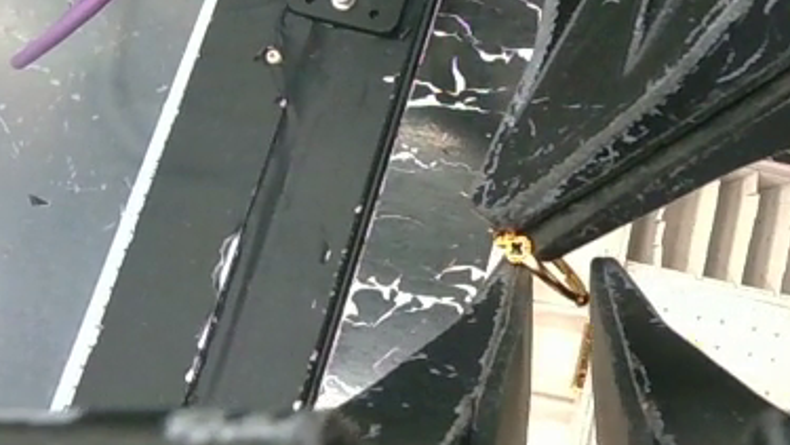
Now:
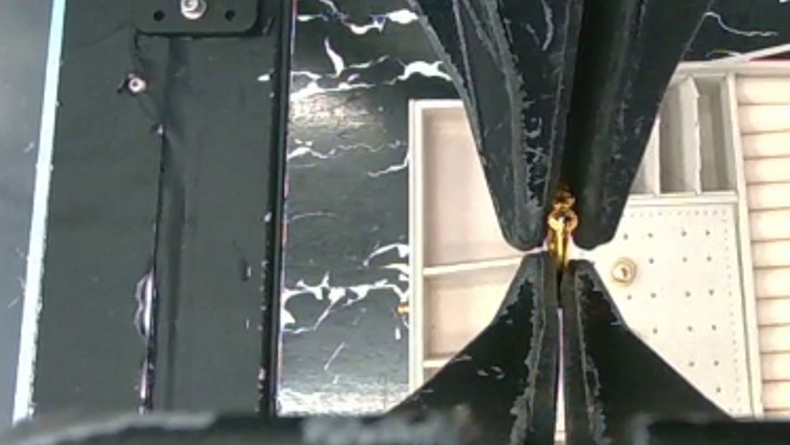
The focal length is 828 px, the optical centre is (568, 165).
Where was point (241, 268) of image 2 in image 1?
[321, 251]
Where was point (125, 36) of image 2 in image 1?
[274, 10]
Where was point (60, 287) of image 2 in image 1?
[153, 224]
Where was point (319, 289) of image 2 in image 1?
[387, 290]
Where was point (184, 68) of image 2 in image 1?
[319, 52]
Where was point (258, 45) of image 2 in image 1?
[391, 48]
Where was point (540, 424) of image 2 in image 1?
on the gripper
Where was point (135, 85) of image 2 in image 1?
[272, 56]
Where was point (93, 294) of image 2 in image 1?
[182, 238]
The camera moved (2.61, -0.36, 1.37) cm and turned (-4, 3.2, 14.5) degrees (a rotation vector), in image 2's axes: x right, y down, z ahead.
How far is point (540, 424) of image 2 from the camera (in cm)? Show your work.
Match in image 1: it moves with the camera, so can't triangulate
Depth ≈ 7.6 cm
